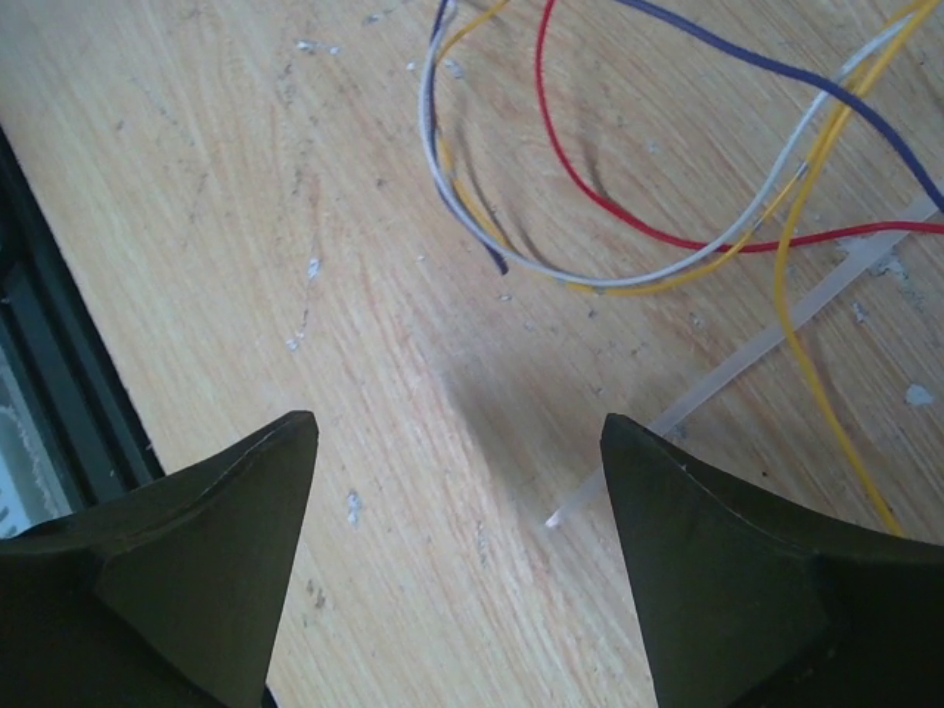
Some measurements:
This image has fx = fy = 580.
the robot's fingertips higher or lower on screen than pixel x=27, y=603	higher
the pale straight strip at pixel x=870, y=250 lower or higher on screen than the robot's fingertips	higher
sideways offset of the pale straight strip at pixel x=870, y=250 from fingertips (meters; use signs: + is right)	0.10
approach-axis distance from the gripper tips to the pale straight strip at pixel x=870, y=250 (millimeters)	26
